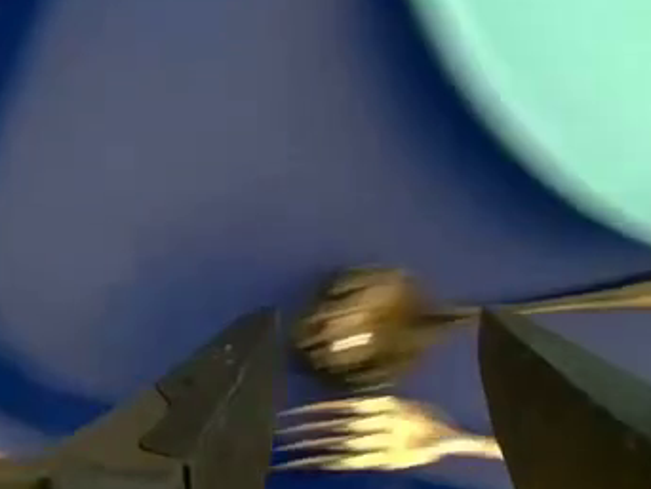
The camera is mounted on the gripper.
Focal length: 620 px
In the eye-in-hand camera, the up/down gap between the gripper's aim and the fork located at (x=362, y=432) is 7 cm down.
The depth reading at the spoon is 19 cm.
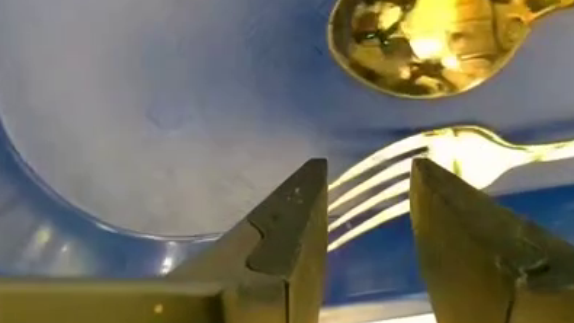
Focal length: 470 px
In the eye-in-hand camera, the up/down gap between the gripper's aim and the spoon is 4 cm up.
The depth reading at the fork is 13 cm.
